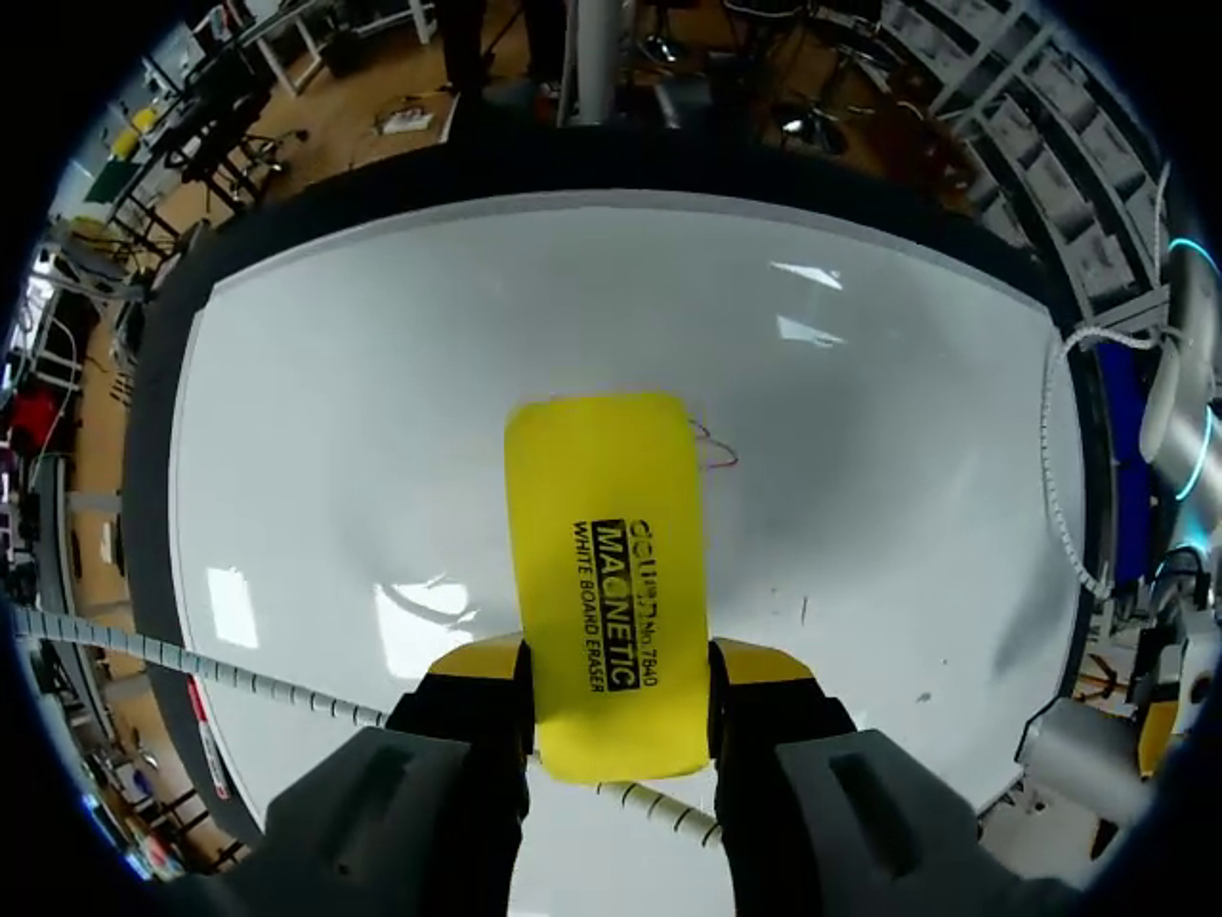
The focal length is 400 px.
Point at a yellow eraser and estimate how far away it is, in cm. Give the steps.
Position in the image: (600, 469)
Edges: (518, 593), (703, 583)
Size in pixels = sqrt((703 - 518)**2 + (593 - 583)**2) = 185 px
Actual size ~ 4.6 cm
Depth = focal length * actual size / size in pixels = 400 * 4.6 / 185 = 9.9 cm
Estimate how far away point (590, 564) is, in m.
0.095
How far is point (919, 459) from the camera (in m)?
0.199
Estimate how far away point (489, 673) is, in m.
0.083
